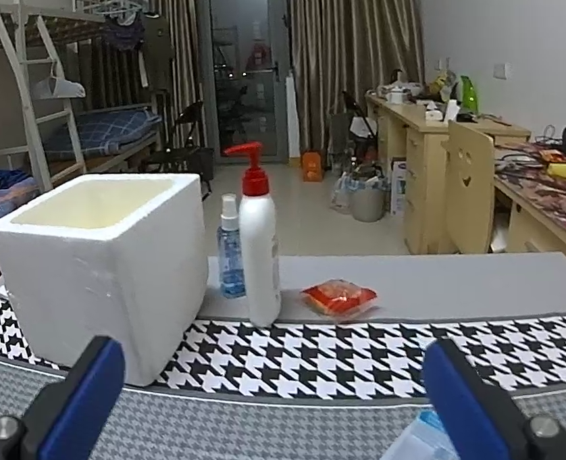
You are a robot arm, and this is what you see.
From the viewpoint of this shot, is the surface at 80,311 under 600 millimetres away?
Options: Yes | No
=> Yes
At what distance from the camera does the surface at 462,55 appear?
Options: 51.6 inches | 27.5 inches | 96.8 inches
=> 96.8 inches
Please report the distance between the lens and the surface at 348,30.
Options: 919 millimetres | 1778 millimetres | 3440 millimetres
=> 3440 millimetres
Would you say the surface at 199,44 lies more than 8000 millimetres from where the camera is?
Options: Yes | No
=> No
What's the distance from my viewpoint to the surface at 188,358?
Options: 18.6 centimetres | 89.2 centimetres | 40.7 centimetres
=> 40.7 centimetres
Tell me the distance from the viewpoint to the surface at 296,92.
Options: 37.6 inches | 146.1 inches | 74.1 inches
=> 146.1 inches
